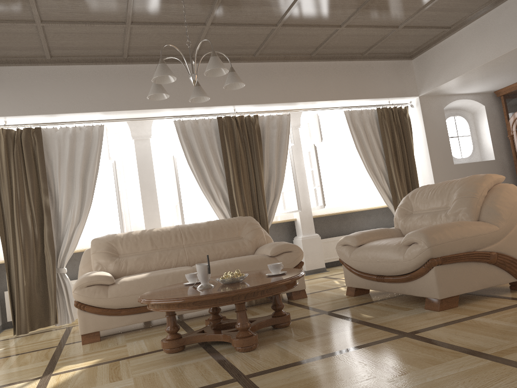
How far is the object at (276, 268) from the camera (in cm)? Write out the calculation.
Endpoints: (267, 265), (283, 265)
True size ≈ 11.0 cm
Size in the image = 283 - 267 = 16 px
Focal length ≈ 450 px
Distance from the camera = focal length × true size / size in the image = 450 × 11.0 / 16 = 309.4 cm
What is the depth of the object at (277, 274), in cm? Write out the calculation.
Endpoints: (265, 275), (287, 272)
True size ≈ 14.9 cm
Size in the image = √((287 - 265)² + (275 - 272)²) = 22 px
Distance from the camera = focal length × true size / size in the image = 450 × 14.9 / 22 = 304.8 cm
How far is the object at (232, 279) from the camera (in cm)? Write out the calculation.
Endpoints: (217, 281), (248, 274)
True size ≈ 21.8 cm
Size in the image = √((248 - 217)² + (281 - 274)²) = 32 px
Distance from the camera = focal length × true size / size in the image = 450 × 21.8 / 32 = 306.6 cm
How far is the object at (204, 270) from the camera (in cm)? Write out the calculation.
Endpoints: (207, 255), (212, 287)
True size ≈ 21.8 cm
Size in the image = √((212 - 207)² + (287 - 255)²) = 32 px
Distance from the camera = focal length × true size / size in the image = 450 × 21.8 / 32 = 306.6 cm
